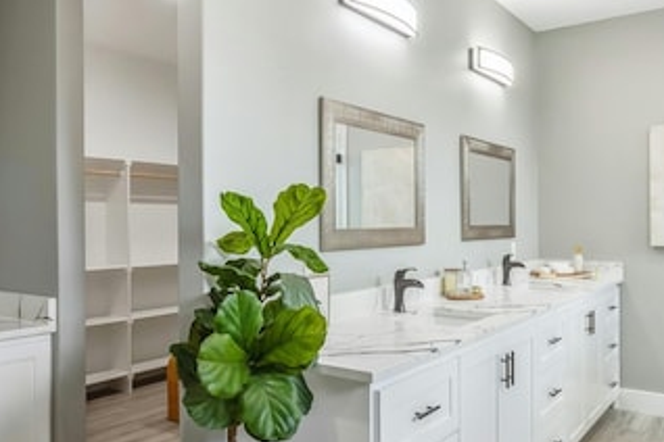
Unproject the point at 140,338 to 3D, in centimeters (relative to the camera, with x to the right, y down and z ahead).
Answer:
(-169, 104, 510)

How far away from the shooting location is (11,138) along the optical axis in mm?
2505

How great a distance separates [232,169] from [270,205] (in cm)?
21

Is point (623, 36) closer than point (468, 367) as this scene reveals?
No

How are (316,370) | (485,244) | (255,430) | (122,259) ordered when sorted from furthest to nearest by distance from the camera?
(122,259) > (485,244) > (316,370) > (255,430)

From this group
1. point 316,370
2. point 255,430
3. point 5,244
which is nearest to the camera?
point 255,430

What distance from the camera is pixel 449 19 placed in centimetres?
342

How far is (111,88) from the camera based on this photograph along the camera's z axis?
485 centimetres

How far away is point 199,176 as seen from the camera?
6.23ft

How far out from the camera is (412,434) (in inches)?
68.9

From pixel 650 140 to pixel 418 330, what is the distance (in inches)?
113

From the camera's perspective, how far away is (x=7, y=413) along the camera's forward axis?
2.17 m

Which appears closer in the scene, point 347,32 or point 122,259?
point 347,32

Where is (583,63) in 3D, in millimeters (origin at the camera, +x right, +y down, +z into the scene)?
(1797, -1128, 4503)

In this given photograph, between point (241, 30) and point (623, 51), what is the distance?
3303mm

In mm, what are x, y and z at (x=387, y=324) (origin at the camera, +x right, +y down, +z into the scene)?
(211, 412, 2367)

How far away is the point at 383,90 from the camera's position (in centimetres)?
282

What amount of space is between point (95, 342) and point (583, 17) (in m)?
4.43

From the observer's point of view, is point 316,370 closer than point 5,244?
Yes

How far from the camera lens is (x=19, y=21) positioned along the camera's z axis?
2.49 metres

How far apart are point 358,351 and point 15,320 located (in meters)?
1.48

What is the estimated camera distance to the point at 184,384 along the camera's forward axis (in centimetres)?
164

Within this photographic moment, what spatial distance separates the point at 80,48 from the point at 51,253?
0.85 meters
